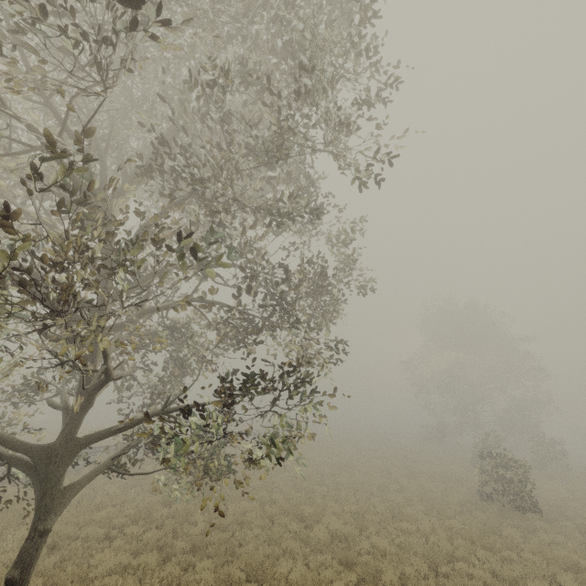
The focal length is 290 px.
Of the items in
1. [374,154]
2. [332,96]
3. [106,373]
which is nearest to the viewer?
[332,96]

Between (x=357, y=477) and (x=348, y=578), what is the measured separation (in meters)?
12.5

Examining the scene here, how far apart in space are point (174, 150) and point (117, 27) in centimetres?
769

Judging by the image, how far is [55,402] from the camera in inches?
302

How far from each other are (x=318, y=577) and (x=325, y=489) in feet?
28.9

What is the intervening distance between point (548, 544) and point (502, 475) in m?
3.82

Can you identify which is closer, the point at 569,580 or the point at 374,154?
the point at 374,154

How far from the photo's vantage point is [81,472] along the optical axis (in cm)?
1584

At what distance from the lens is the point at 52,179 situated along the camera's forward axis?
3357 mm

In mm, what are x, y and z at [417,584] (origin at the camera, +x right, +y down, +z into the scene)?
(3576, 8406, 8445)

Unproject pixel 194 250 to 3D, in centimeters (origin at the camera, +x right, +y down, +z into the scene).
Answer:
(-147, -64, 438)

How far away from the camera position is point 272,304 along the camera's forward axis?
7789mm

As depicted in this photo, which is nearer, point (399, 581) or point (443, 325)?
point (399, 581)

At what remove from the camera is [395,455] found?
88.7ft

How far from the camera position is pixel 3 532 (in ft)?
32.4

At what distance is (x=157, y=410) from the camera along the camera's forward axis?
6902 mm

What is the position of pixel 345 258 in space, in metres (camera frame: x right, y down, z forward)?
(1.97, -1.29, 10.98)

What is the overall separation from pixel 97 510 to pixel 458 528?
15274 millimetres

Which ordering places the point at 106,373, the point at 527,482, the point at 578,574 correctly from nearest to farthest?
1. the point at 106,373
2. the point at 578,574
3. the point at 527,482

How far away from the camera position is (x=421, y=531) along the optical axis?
1204 cm

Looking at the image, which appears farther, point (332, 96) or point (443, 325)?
point (443, 325)

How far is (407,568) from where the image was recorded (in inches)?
350

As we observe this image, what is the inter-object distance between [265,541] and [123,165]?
14.0 m
